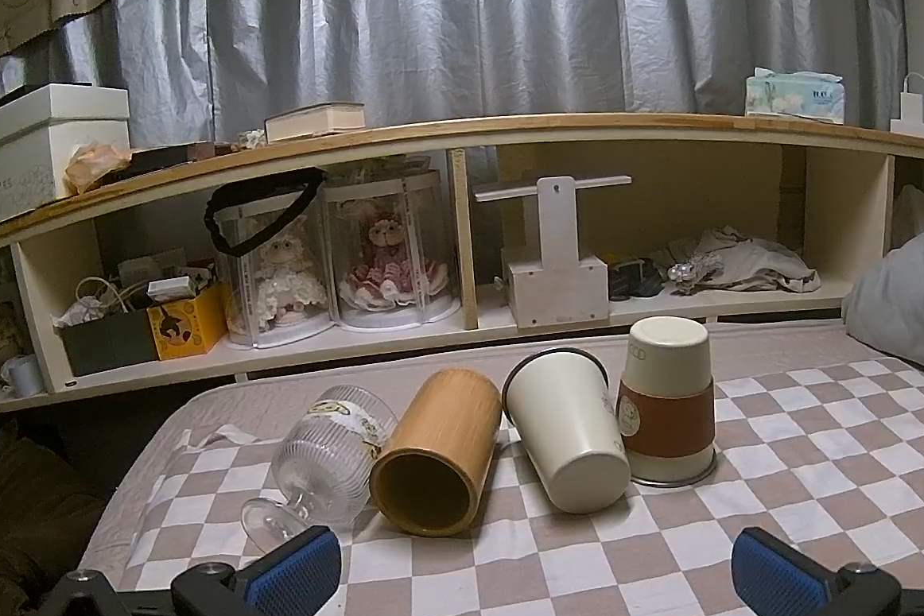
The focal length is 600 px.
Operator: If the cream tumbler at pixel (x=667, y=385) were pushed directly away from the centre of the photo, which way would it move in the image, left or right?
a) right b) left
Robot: a) right
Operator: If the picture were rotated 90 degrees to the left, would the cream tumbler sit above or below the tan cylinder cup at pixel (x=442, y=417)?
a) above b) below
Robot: a) above
